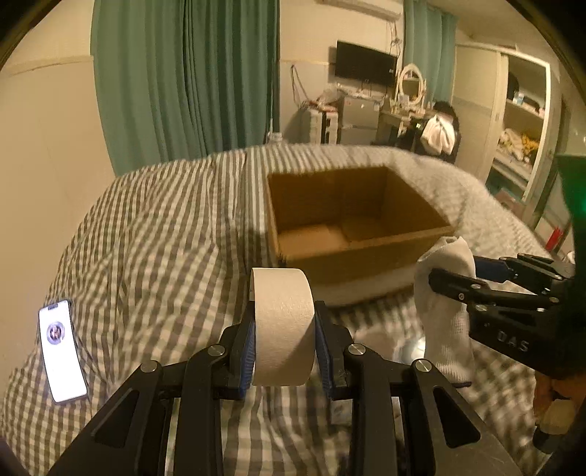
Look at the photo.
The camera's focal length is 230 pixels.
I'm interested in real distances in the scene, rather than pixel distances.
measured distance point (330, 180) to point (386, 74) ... 248.8 centimeters
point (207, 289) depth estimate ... 23.5 centimeters
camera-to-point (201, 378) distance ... 6.0 centimeters
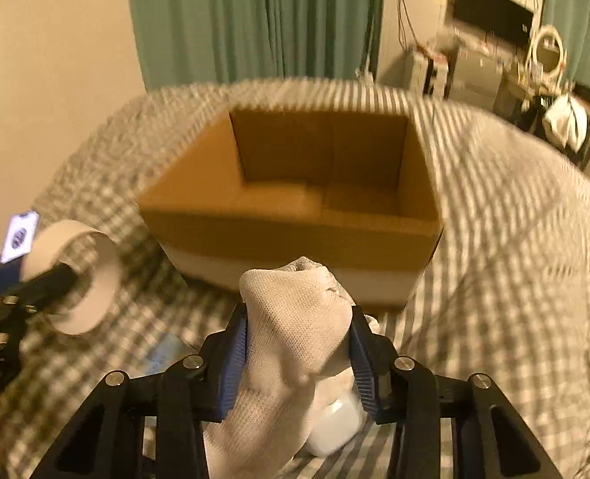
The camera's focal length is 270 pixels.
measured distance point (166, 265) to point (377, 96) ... 49.4 centimeters
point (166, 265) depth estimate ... 27.0 centimeters
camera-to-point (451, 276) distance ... 22.1 centimeters
